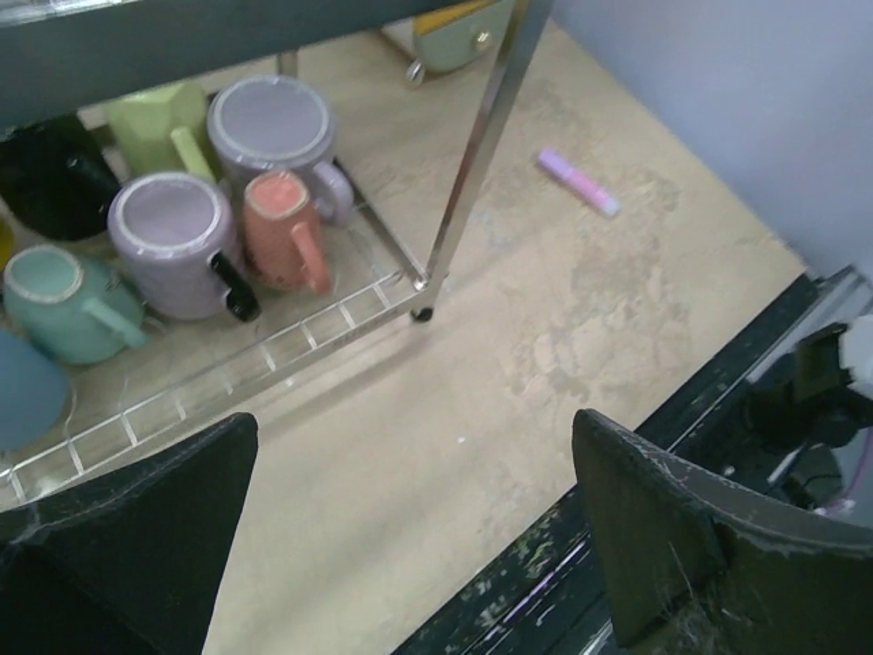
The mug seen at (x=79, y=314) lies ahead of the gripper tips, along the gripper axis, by eighteen centimetres.
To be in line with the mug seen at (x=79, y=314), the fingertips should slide twenty-five centimetres to the left.
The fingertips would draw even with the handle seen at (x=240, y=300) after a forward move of twenty-one centimetres.
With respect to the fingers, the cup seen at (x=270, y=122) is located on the left.
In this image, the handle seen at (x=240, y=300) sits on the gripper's left.
